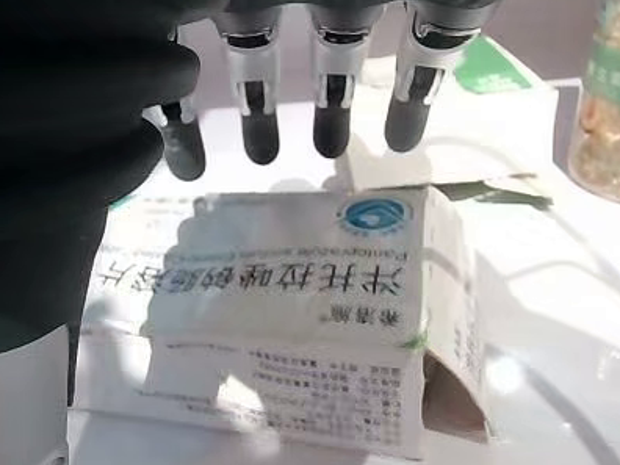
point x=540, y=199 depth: 18 centimeters
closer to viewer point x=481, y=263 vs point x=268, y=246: Point x=268, y=246
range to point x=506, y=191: 19 centimeters
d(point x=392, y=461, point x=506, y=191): 11 centimeters
